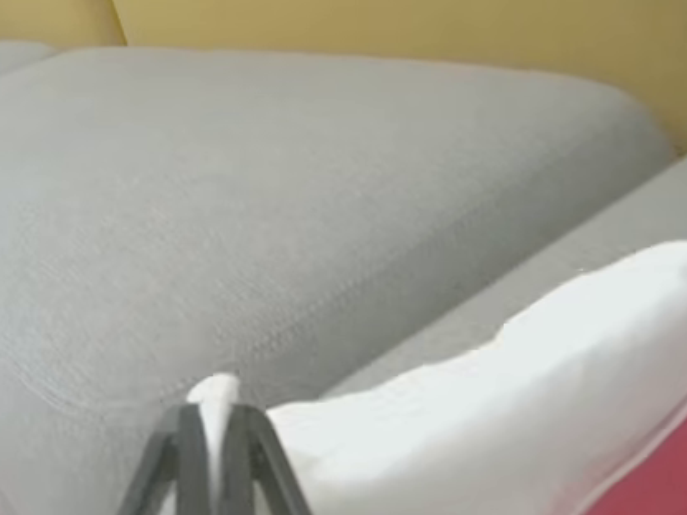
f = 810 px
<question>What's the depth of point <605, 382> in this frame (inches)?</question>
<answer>Approximately 6.1 inches.</answer>
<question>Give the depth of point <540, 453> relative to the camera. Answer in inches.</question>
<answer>The camera is 5.8 inches from point <540, 453>.</answer>
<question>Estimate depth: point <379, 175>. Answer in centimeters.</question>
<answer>It's 60.9 centimeters away.</answer>
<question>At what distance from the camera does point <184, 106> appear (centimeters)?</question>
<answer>Roughly 84.8 centimeters.</answer>
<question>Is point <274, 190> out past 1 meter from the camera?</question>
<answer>no</answer>
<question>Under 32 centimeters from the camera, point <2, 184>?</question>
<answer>no</answer>
